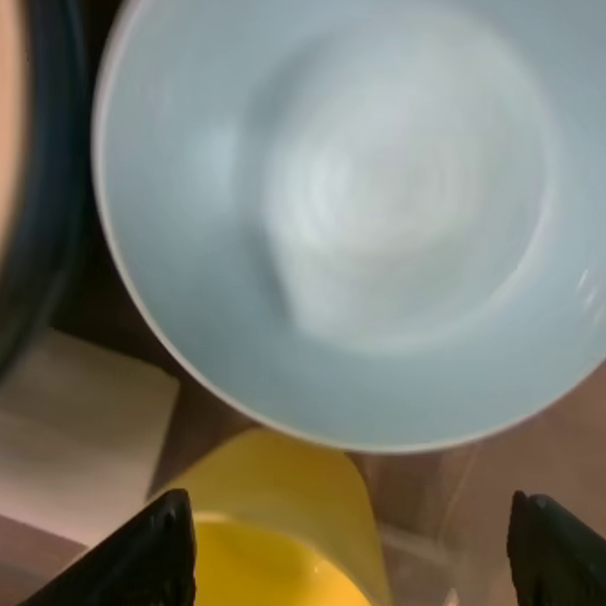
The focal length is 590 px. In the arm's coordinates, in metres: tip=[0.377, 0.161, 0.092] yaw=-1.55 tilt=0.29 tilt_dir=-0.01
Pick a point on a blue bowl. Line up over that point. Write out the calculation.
Blue bowl: pixel (382, 350)
Spot straight below the gripper: (365, 446)
Error right in the picture ≈ 0.004 m
Error up in the picture ≈ 0.013 m
Picture right, in the arm's axes = (cos(yaw), sin(yaw)) = (cos(-1.55), sin(-1.55)) = (0.021, -1.000)
Picture up, in the arm's axes = (-sin(yaw), cos(yaw)) = (1.000, 0.021)
Move = error right · picture right + error up · picture up = 0.004 · (0.021, -1.000) + 0.013 · (1.000, 0.021) = (0.013, -0.004) m
Goal = tip + move = (0.377, 0.161) + (0.013, -0.004) = (0.390, 0.157) m
Length of the move = √(0.013² + (-0.004)²) = 0.014 m
Lined up already (within 0.02 m)? 0.014 < 0.02, so yes
